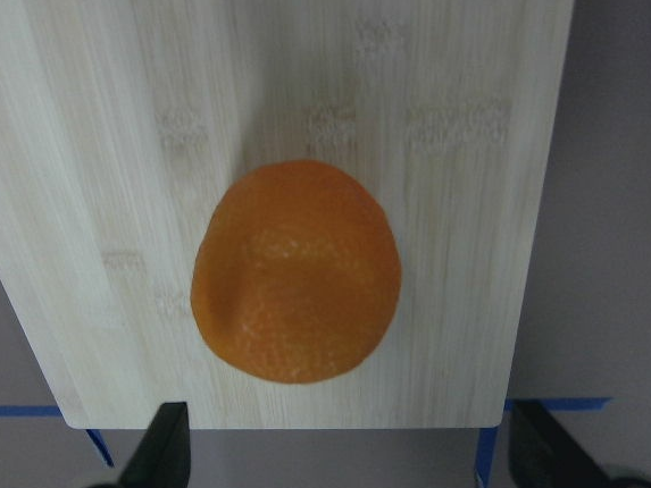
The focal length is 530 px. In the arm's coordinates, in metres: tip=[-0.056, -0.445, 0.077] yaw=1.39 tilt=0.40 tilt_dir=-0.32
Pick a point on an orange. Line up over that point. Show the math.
Orange: pixel (297, 277)
Where the gripper would land: (343, 267)
Gap right in the image: about -0.015 m
Gap up in the image: about 0.041 m
Image right, in the arm's axes = (cos(yaw), sin(yaw)) = (cos(1.39), sin(1.39)) = (0.180, 0.984)
Image up, in the arm's axes = (-sin(yaw), cos(yaw)) = (-0.984, 0.180)
Move = gap right * image right + gap up * image up = -0.015 * (0.180, 0.984) + 0.041 * (-0.984, 0.180) = (-0.043, -0.007) m
New position = tip + move = (-0.056, -0.445) + (-0.043, -0.007) = (-0.099, -0.452) m
Distance to move = sqrt((-0.043)^2 + (-0.007)^2) = 0.044 m
Lined up before moving (within 0.02 m)? 0.044 >= 0.02, so no
